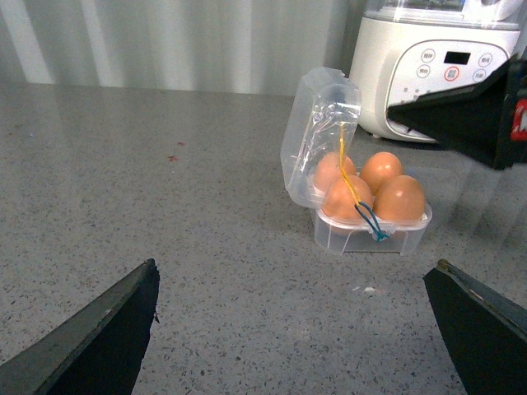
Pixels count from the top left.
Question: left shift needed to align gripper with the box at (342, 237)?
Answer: No

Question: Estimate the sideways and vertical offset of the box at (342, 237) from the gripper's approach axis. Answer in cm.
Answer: 5.6 to the right, then 9.0 down

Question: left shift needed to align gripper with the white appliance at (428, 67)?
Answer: No

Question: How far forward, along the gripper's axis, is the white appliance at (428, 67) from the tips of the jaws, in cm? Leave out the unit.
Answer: 38.0

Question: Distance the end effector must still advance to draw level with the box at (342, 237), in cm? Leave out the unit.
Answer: 14.1

